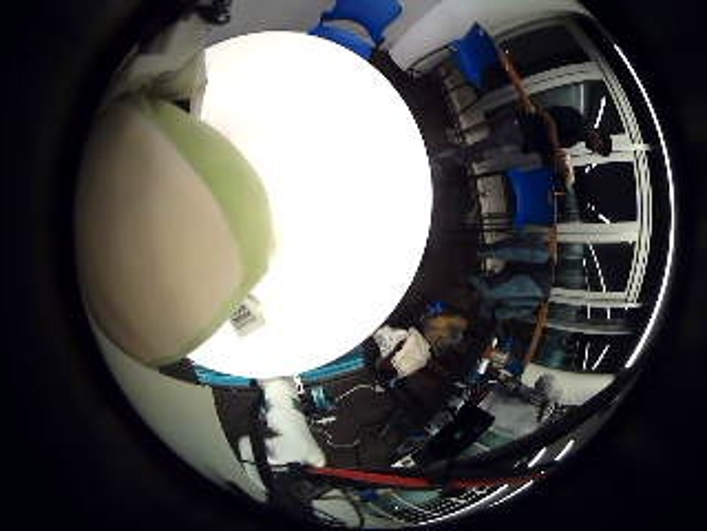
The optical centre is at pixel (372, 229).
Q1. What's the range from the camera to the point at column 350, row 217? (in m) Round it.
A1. 0.42 m

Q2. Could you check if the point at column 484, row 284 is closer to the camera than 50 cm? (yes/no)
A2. no

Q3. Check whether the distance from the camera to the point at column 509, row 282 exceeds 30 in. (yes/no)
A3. yes

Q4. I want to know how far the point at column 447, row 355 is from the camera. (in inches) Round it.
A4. 51 in

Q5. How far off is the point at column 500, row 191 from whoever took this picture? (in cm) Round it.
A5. 201 cm

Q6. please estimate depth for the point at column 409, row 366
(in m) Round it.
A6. 1.07 m

